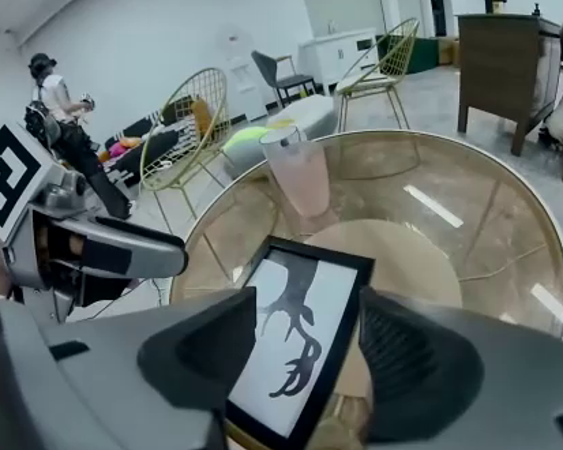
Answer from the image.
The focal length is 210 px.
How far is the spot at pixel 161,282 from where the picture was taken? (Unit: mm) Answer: The camera is 924 mm from the spot at pixel 161,282.
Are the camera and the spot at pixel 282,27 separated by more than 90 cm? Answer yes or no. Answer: yes
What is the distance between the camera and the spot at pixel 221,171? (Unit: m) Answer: Around 1.655 m.
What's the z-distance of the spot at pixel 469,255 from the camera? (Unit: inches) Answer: Looks like 12.5 in.
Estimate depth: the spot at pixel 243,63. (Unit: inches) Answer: The depth is 81.4 in.
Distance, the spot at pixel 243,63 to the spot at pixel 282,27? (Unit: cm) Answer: That's roughly 81.1 cm.
